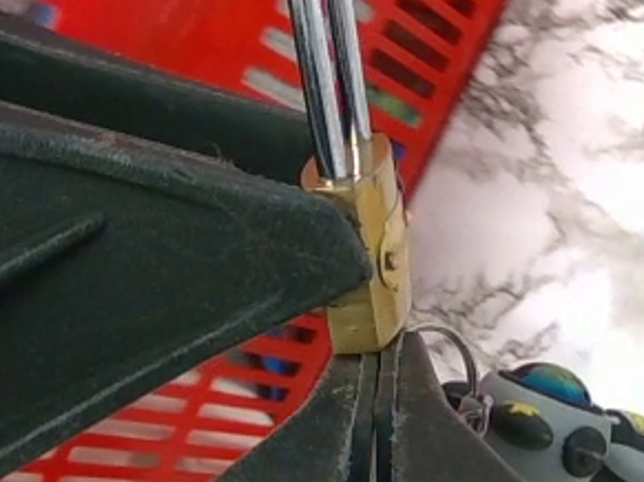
### How much distance lies between the point at <501, 328> and the point at <215, 38>, point to point? (Unit: inches)
6.4 inches

### Guess how far the point at <215, 38> is from the lens. (Unit: inches)
13.9 inches

### In terms of distance from the camera, does the point at <419, 321> exceed the point at <512, 463>?
yep

### What is the distance between the camera and the point at <213, 418>? (Unit: inches)
16.5 inches

### Depth of the point at <501, 328> from the viewer? (Unit: inches)
13.7 inches

### Say the depth of the point at <468, 195>. (Unit: inches)
15.6 inches

